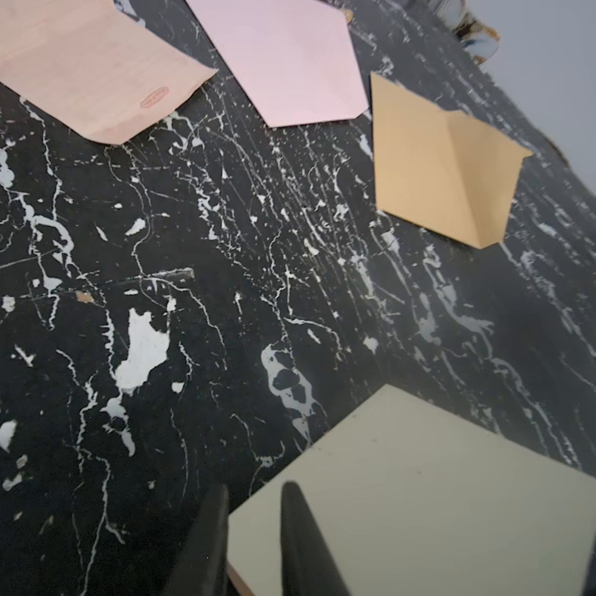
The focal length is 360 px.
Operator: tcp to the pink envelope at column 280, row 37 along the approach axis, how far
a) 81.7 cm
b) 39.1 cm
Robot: b) 39.1 cm
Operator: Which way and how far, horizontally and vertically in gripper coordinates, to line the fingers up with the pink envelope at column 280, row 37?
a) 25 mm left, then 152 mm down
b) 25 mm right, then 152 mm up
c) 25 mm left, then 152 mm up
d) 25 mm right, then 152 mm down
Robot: b) 25 mm right, then 152 mm up
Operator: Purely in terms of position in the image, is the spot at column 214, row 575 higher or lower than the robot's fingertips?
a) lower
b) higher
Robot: a) lower
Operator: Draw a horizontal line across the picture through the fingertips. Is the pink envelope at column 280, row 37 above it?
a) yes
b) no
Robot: a) yes
